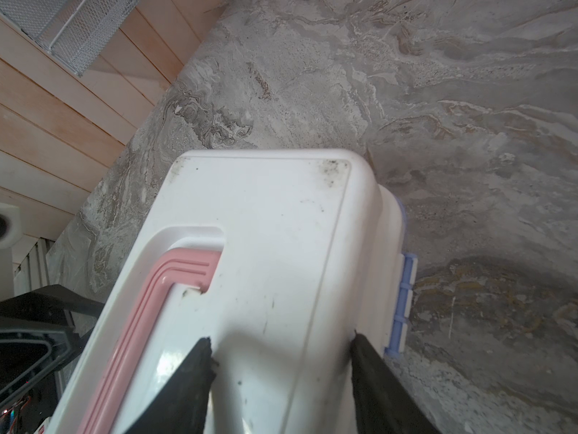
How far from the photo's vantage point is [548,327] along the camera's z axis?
15.3 cm

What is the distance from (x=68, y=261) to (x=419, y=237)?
1.890ft

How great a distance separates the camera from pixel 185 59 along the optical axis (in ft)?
1.975

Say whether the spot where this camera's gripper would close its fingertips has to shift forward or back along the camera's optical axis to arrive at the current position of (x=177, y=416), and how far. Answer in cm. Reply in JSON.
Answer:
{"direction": "back", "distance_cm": 3.3}

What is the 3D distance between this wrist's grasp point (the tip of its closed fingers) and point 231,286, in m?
0.029

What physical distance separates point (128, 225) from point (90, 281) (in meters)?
0.102

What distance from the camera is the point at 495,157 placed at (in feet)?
0.653

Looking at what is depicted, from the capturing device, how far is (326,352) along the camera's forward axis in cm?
8.1

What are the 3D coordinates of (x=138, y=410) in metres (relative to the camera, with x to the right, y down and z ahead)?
(-0.070, 0.084, 0.109)

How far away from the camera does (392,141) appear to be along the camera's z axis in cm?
24.2

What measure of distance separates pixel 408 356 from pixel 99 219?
1.728ft

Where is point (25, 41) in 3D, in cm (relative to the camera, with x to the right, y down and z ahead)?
(-47.6, -29.8, 40.4)

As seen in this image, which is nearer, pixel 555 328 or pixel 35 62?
pixel 555 328

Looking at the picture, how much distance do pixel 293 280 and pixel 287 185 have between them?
0.041 m

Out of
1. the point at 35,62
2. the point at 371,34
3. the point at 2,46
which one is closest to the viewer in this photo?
the point at 371,34

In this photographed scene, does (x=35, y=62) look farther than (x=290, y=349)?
Yes

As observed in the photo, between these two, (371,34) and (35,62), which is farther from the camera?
(35,62)

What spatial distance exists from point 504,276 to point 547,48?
0.189 metres

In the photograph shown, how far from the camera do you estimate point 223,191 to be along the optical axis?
0.127 m

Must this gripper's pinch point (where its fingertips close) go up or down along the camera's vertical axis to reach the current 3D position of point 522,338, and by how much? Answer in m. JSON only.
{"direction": "down", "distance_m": 0.020}

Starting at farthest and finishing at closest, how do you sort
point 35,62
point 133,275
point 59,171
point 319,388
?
1. point 59,171
2. point 35,62
3. point 133,275
4. point 319,388

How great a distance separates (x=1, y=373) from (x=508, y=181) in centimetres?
37.6

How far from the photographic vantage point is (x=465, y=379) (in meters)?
0.159

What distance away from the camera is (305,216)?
0.100 metres

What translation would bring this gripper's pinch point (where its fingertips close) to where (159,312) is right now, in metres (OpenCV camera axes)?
(-0.063, -0.001, 0.032)

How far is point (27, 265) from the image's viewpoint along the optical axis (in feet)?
1.673

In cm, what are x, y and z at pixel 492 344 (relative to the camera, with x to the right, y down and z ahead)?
(12.7, 7.5, 16.0)
